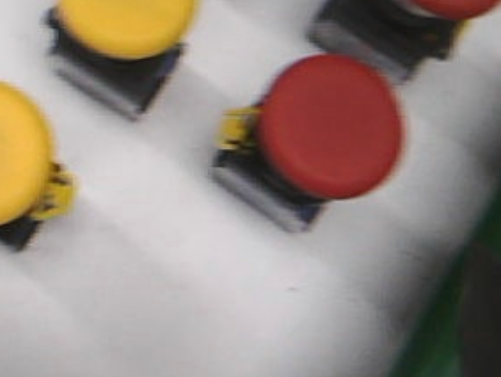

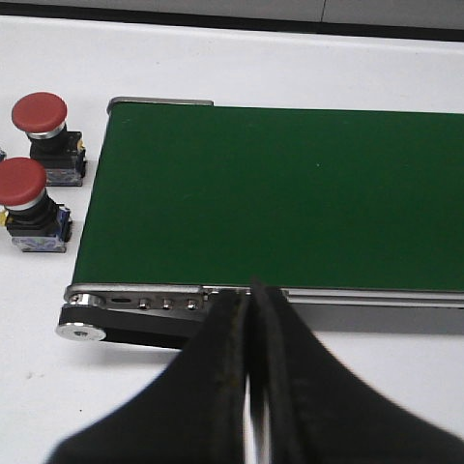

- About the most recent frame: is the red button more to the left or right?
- Left
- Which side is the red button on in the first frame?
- Right
